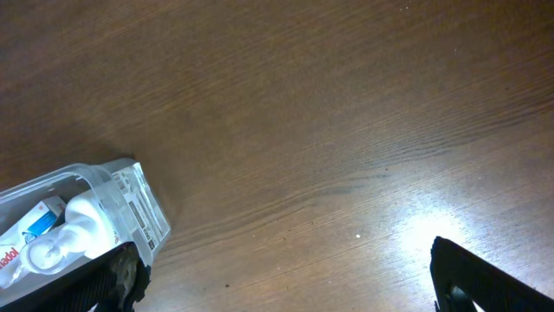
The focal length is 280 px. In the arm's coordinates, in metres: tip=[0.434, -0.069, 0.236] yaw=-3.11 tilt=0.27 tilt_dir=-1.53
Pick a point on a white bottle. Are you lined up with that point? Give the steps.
White bottle: at (81, 237)
Going straight down, the gripper lands at: (276, 151)
Gap right in the picture ≈ -0.169 m
Gap up in the picture ≈ -0.062 m
Picture right, in the arm's axes = (cos(yaw), sin(yaw)) = (cos(-3.11), sin(-3.11)) = (-1.000, -0.032)
Picture up, in the arm's axes = (-sin(yaw), cos(yaw)) = (0.032, -1.000)
Move = gap right * picture right + gap up * picture up = -0.169 * (-1.000, -0.032) + (-0.062) * (0.032, -1.000) = (0.167, 0.067) m
Goal = tip + move = (0.434, -0.069) + (0.167, 0.067) = (0.601, -0.002) m
Distance to move = sqrt(0.167^2 + 0.067^2) = 0.180 m
Lined up (within 0.02 m)? 0.180 >= 0.02, so no
